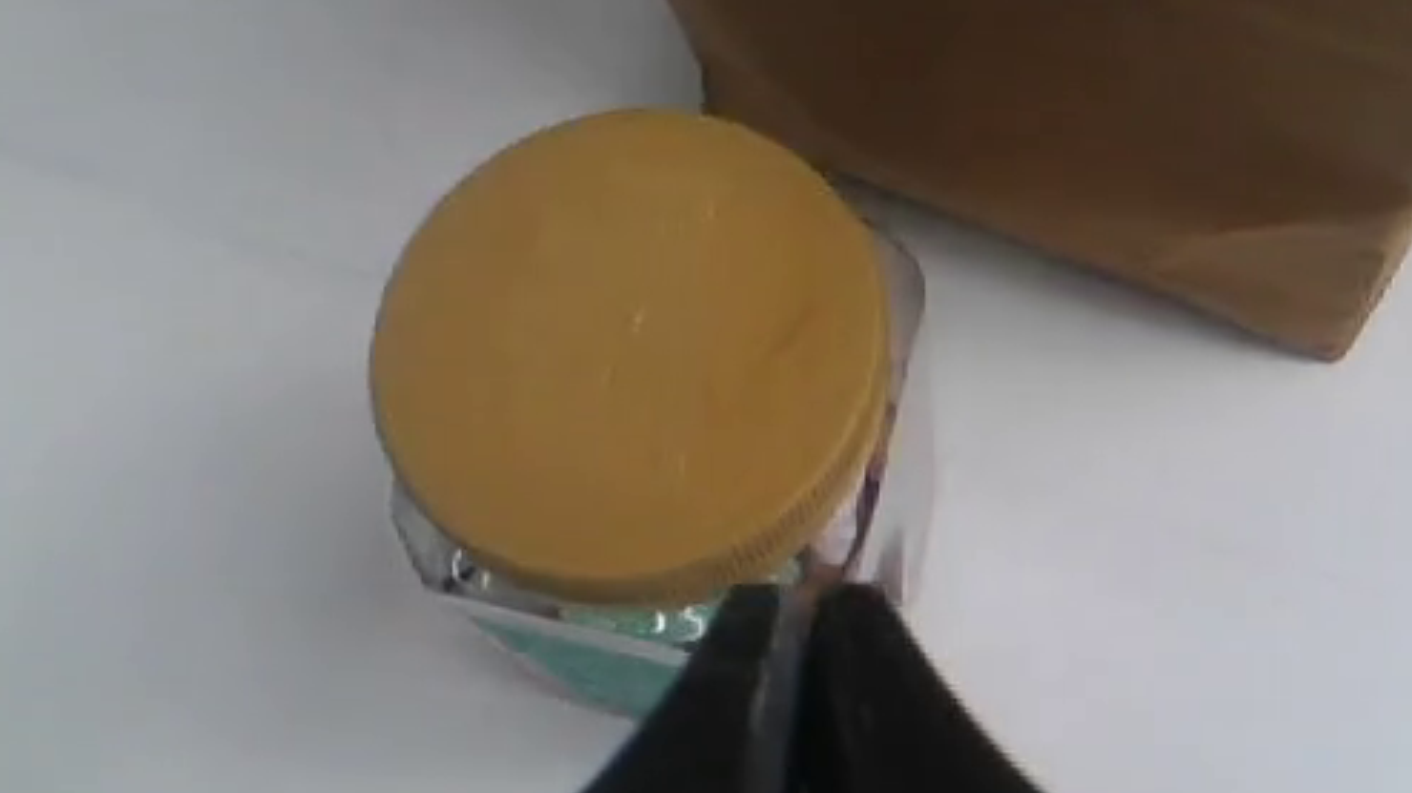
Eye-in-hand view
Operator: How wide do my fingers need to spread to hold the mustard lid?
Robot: 9.3 cm, roughly.
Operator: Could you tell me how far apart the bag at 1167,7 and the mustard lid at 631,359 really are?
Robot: Close to 14.4 cm.
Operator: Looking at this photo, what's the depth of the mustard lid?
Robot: The camera is 25.2 cm from the mustard lid.
